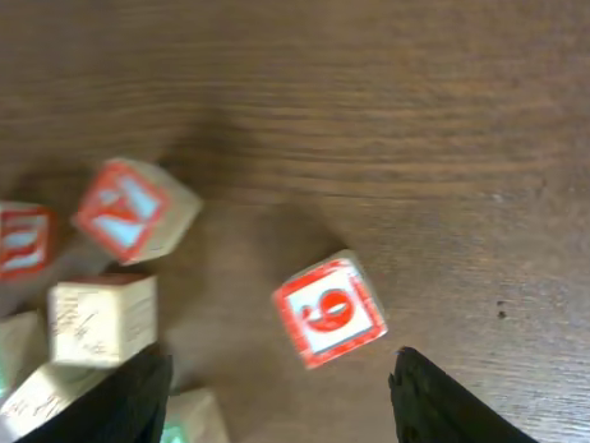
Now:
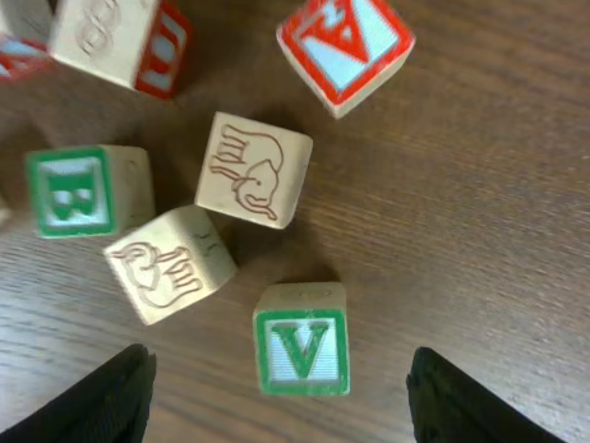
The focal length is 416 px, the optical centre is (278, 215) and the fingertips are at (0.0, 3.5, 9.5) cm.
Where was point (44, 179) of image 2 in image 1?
out of view
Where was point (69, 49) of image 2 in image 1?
out of view
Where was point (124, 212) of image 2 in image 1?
[11, 375]
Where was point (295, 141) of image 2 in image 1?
[110, 294]
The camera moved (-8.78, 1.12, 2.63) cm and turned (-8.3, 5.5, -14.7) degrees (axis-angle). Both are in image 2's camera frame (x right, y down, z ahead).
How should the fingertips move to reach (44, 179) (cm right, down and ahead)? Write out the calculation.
Same point in image 1: out of view, so can't triangulate
Estimated depth ≈ 14.1 cm
Right of the camera = (x − centre x) × depth ÷ focal length = (44 − 278) × 14.1 ÷ 416 = -7.9 cm
Down from the camera = (y − centre y) × depth ÷ focal length = (179 − 215) × 14.1 ÷ 416 = -1.2 cm
From the fingertips = (right, down, depth) − fingertips = (-7.9, -1.2, 14.1) − (0.0, 3.5, 9.5) = (-7.9, -4.7, 4.6) cm
Is that point where the fingertips would close? no
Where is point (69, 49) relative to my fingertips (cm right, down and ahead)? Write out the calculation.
Same point in image 1: out of view, so can't triangulate
Estimated depth ≈ 13.4 cm
Right of the camera = (x − centre x) × depth ÷ focal length = (69 − 278) × 13.4 ÷ 416 = -6.7 cm
Down from the camera = (y − centre y) × depth ÷ focal length = (49 − 215) × 13.4 ÷ 416 = -5.3 cm
From the fingertips = (right, down, depth) − fingertips = (-6.7, -5.3, 13.4) − (0.0, 3.5, 9.5) = (-6.7, -8.8, 3.9) cm
Is that point where the fingertips would close? no
